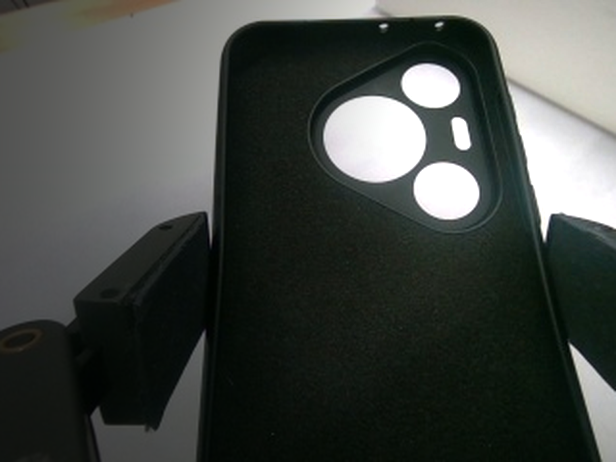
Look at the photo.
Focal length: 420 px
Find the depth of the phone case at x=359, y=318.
approximately 9.1 cm
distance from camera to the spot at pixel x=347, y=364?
approximately 8.8 cm
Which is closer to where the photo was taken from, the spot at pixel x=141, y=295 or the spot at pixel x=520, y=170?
the spot at pixel x=141, y=295
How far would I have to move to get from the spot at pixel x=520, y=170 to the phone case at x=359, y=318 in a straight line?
approximately 5.2 cm
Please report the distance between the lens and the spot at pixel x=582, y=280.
approximately 8.0 cm
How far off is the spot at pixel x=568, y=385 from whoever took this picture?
approximately 8.3 cm
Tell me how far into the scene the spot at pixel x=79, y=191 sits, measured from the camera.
approximately 22.4 cm
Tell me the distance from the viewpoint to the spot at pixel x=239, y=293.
approximately 9.6 cm
